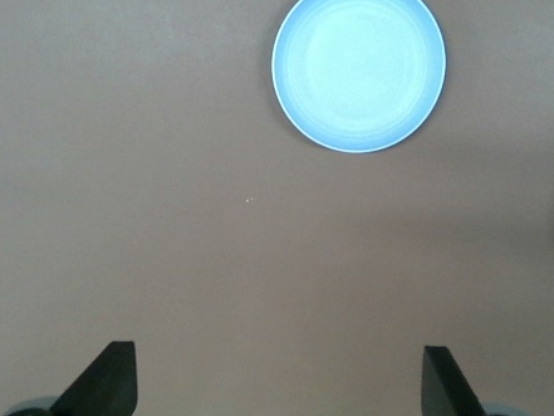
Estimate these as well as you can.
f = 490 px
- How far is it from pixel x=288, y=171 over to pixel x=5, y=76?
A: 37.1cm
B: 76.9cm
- A
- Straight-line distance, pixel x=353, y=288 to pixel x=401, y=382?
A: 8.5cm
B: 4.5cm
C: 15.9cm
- C
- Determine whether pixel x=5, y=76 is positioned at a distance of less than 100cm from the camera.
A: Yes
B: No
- A
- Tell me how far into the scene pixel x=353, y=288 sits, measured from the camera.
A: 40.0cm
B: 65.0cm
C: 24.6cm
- B
